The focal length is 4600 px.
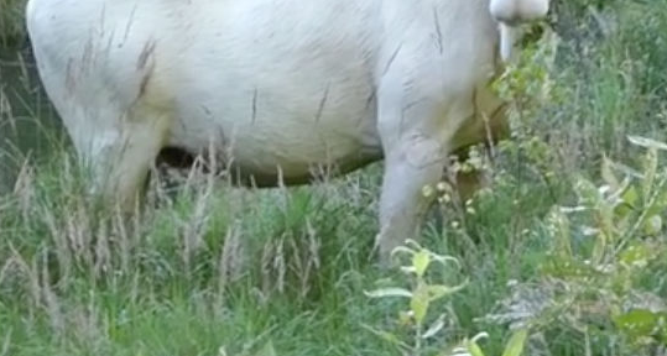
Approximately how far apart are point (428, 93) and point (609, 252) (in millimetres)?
6235

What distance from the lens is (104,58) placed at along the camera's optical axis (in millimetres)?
13937

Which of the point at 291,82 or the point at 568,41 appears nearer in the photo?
the point at 291,82

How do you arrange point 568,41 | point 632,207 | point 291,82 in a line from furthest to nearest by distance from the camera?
point 568,41
point 291,82
point 632,207

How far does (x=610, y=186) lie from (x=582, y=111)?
26.3ft

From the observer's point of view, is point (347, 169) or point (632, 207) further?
point (347, 169)

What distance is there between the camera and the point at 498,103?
43.5ft

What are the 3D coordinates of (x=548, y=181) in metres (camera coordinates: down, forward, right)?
(0.01, 12.38, 0.58)

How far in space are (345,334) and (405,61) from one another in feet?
4.43

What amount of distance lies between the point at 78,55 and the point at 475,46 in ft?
5.34

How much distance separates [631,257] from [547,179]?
5.54m

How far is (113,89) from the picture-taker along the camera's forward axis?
14.0m

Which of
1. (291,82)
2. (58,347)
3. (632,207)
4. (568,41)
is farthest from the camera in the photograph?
(568,41)

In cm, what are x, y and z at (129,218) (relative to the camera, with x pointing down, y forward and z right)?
(12, 1391, -62)

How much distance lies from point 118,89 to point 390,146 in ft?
3.57

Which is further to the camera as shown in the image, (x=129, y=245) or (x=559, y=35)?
(x=559, y=35)

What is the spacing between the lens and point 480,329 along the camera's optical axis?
1130 centimetres

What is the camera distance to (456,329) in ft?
36.3

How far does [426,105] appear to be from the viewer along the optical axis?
13067 millimetres

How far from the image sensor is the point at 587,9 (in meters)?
15.0

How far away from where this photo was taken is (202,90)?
13989 millimetres

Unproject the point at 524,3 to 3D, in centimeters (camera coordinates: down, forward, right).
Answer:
(-46, 1196, 50)

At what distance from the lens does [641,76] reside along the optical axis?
17658 mm
